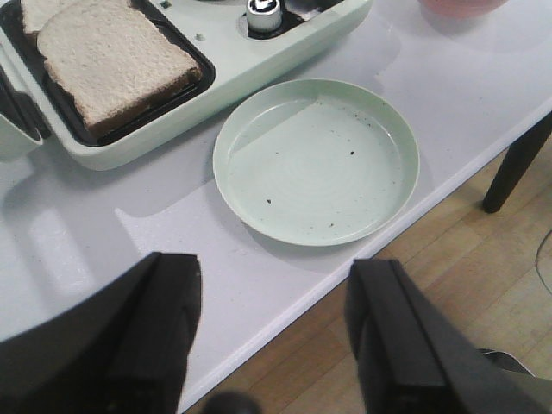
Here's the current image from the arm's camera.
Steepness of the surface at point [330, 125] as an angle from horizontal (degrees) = 0
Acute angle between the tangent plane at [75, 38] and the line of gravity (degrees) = 85
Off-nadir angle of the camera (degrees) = 29
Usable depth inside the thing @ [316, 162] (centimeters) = 1.5
